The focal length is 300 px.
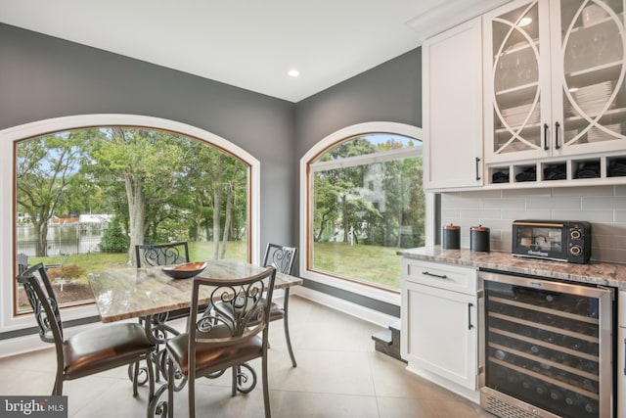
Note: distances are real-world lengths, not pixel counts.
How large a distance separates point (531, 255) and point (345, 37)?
245cm

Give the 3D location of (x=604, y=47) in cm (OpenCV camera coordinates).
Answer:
(173, -96, 180)

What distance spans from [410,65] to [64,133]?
12.0ft

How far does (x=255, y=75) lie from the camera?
3.78 meters

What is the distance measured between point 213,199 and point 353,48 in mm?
2625

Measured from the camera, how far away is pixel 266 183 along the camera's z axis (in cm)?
444

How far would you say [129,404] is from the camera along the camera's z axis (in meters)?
2.06

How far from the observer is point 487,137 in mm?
2266

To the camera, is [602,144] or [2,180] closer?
[602,144]

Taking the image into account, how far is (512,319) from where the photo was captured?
1.91 m

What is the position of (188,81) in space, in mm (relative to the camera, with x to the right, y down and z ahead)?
(-1527, -1557, 3721)

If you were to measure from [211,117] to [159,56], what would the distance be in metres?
0.86

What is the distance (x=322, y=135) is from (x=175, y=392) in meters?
3.31

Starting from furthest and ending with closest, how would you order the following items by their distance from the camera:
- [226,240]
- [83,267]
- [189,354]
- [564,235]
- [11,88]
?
[226,240]
[83,267]
[11,88]
[564,235]
[189,354]

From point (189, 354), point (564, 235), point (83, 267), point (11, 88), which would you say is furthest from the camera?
point (83, 267)

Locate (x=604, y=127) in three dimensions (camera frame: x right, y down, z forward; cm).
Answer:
(171, -48, 178)

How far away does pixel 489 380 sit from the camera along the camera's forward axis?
2.01 metres

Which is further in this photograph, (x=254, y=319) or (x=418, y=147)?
(x=418, y=147)

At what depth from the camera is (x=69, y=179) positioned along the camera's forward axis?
126 inches

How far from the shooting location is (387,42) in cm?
303

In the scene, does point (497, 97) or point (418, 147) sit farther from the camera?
point (418, 147)

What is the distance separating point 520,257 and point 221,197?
3564 mm

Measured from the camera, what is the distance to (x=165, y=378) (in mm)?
2129
